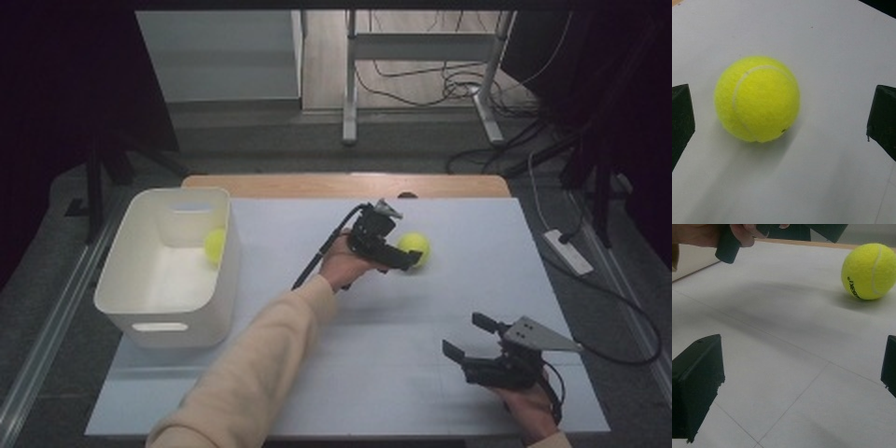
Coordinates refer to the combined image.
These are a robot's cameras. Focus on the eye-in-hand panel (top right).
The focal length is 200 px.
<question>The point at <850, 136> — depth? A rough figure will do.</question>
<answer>20 centimeters</answer>
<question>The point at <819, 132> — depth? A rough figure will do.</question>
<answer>19 centimeters</answer>
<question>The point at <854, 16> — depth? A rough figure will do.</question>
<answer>30 centimeters</answer>
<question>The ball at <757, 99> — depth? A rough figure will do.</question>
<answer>13 centimeters</answer>
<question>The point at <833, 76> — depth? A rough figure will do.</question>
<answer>24 centimeters</answer>
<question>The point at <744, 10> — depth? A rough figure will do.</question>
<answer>26 centimeters</answer>
